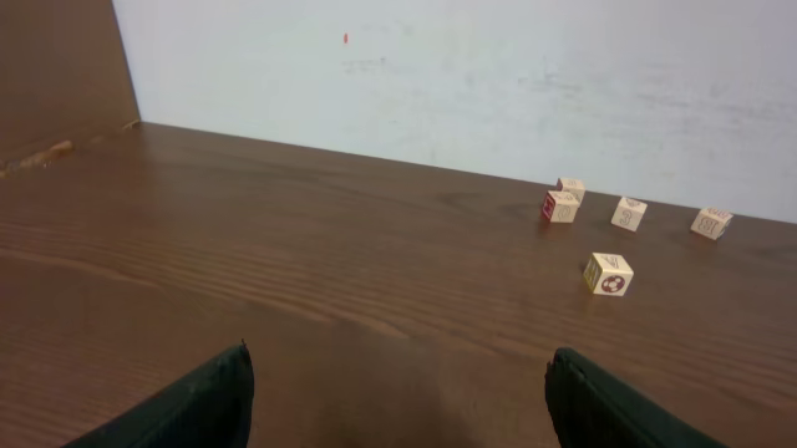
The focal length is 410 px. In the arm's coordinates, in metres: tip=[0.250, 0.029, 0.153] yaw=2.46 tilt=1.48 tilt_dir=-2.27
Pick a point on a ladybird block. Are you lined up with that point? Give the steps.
Ladybird block: pixel (607, 273)
Where the gripper would land, going straight down: below the image
Error right in the image ≈ 0.206 m
Error up in the image ≈ 0.233 m
Image right, in the arm's axes = (cos(yaw), sin(yaw)) = (cos(2.46), sin(2.46)) = (-0.777, 0.630)
Image up, in the arm's axes = (-sin(yaw), cos(yaw)) = (-0.630, -0.777)
Move = error right * image right + error up * image up = 0.206 * (-0.777, 0.630) + 0.233 * (-0.630, -0.777) = (-0.307, -0.051) m
Target = tip + move = (0.250, 0.029) + (-0.307, -0.051) = (-0.057, -0.022) m
Length of the move = sqrt((-0.307)^2 + (-0.051)^2) = 0.311 m
Lined up (within 0.02 m)? 0.311 >= 0.02, so no
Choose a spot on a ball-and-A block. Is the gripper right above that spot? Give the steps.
Ball-and-A block: pixel (561, 204)
Where the gripper would land, going straight down: below the image
Error right in the image ≈ 0.206 m
Error up in the image ≈ 0.362 m
Image right, in the arm's axes = (cos(yaw), sin(yaw)) = (cos(2.46), sin(2.46)) = (-0.777, 0.630)
Image up, in the arm's axes = (-sin(yaw), cos(yaw)) = (-0.630, -0.777)
Move = error right * image right + error up * image up = 0.206 * (-0.777, 0.630) + 0.362 * (-0.630, -0.777) = (-0.388, -0.151) m
Target = tip + move = (0.250, 0.029) + (-0.388, -0.151) = (-0.138, -0.122) m
Length of the move = sqrt((-0.388)^2 + (-0.151)^2) = 0.416 m
Lined up (within 0.02 m)? 0.416 >= 0.02, so no
